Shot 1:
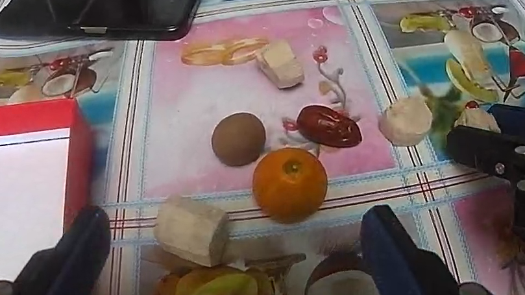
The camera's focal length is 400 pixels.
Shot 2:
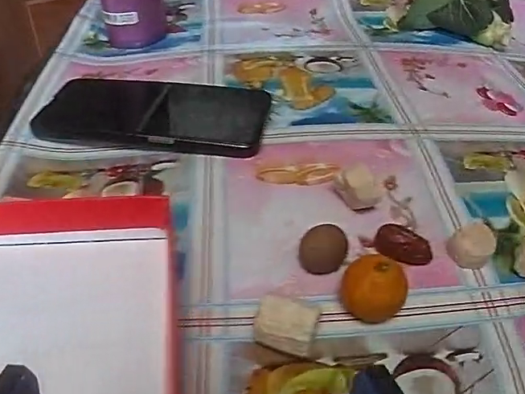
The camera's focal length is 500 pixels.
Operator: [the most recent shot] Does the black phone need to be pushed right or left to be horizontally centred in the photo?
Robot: right
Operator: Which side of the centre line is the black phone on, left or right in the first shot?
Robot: left
